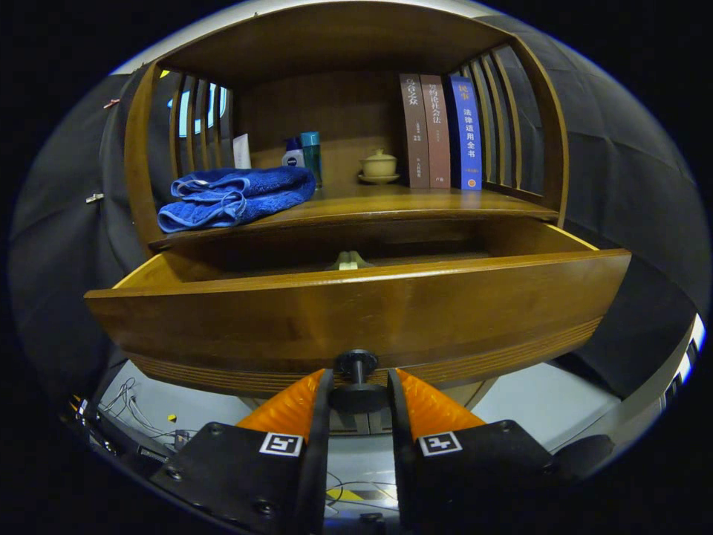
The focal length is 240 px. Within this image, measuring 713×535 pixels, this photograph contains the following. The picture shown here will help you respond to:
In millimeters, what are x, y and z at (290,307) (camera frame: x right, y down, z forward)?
(-36, 25, 128)

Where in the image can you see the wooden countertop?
(402,202)

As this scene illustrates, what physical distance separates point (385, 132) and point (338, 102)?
14.2 cm

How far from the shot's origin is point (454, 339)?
0.140 meters

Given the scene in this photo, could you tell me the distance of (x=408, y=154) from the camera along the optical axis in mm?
364

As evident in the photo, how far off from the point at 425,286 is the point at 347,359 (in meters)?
0.068

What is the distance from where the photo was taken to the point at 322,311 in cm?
12.9

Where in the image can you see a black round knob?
[357,387]

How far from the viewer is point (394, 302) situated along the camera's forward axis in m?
0.128

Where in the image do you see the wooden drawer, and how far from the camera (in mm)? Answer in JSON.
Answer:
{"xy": [357, 311], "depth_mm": 130}

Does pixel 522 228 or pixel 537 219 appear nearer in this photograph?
pixel 537 219

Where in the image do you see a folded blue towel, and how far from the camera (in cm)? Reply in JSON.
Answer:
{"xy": [235, 195], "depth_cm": 22.2}

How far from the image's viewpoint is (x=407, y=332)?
0.447ft

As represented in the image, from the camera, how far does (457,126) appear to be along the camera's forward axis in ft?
1.051

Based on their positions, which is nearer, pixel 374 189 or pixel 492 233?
pixel 492 233

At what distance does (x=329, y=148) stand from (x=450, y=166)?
282 mm

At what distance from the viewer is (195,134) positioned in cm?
29.4

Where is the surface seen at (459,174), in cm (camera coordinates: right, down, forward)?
(17.7, -18.7, 36.9)

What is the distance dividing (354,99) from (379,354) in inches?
23.34

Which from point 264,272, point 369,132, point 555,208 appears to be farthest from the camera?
point 369,132

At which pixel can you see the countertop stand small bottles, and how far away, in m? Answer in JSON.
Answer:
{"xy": [296, 154], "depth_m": 0.448}

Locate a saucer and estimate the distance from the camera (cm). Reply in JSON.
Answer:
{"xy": [379, 180], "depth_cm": 44.4}

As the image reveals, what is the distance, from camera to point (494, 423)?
0.197 ft
